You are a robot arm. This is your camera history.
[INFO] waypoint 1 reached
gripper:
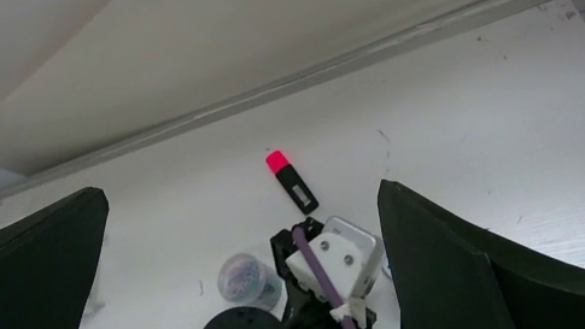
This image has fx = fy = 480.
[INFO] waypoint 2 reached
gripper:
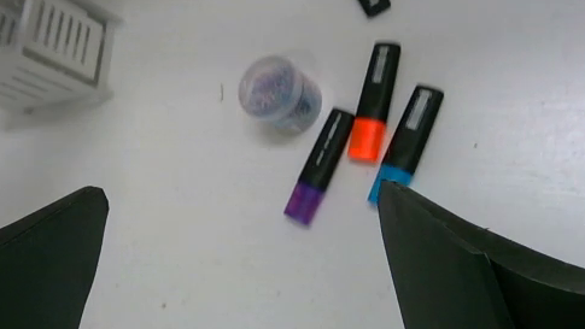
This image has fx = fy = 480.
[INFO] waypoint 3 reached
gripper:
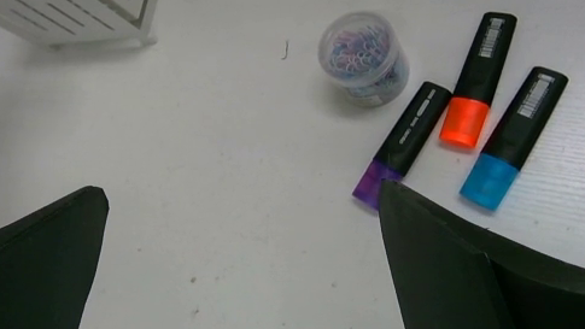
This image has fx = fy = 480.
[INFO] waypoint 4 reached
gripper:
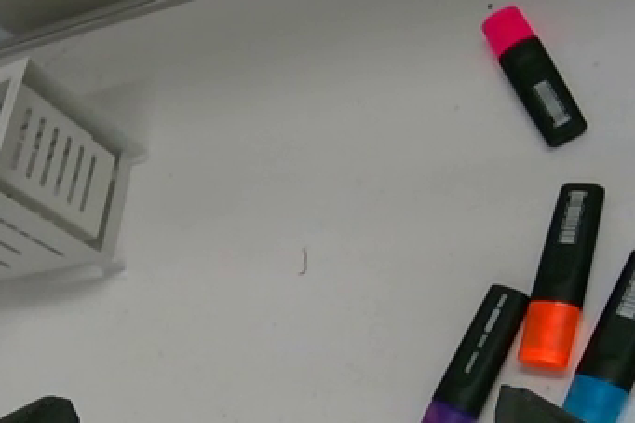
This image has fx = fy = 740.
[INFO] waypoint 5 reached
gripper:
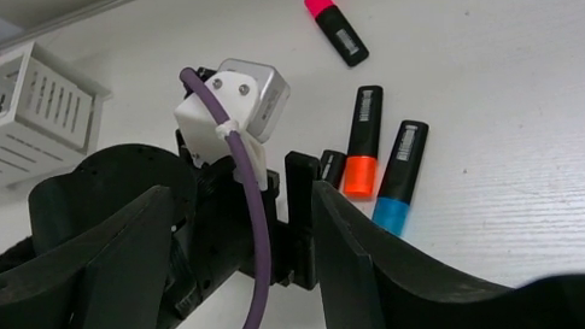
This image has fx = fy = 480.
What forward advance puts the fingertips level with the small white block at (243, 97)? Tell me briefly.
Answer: Around 10.5 centimeters to go.
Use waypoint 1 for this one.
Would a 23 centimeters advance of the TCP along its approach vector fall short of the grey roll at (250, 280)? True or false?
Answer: False.
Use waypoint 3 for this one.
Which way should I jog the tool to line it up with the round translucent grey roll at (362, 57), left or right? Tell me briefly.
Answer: Right, that's it.
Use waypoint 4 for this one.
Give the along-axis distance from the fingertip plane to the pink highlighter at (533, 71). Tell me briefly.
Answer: Approx. 30.8 centimeters.
